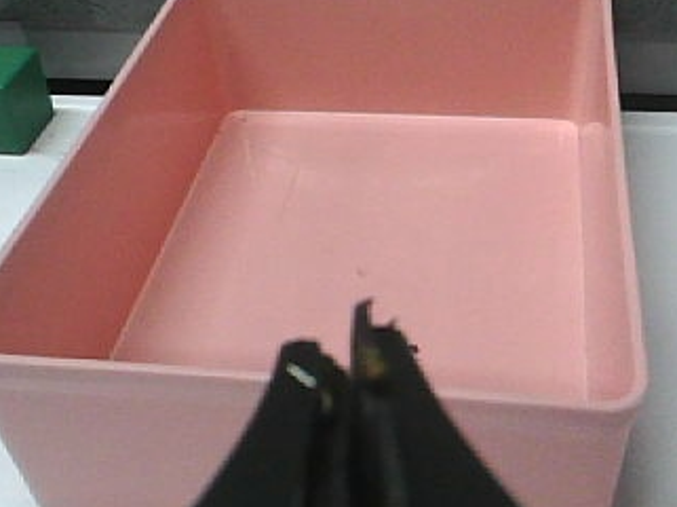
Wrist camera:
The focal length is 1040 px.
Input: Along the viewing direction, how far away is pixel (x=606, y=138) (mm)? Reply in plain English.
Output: It's roughly 461 millimetres from the lens.
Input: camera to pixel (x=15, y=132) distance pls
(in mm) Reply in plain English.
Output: Estimated at 634 millimetres.
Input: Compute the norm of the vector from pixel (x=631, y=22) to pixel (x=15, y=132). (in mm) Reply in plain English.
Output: Around 376 millimetres.
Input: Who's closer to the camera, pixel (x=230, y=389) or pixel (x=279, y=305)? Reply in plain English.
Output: It looks like pixel (x=230, y=389) is nearer.
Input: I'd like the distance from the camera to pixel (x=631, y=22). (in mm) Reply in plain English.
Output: Estimated at 597 millimetres.
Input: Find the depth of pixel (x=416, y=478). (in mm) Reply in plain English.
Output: 86 millimetres or so.
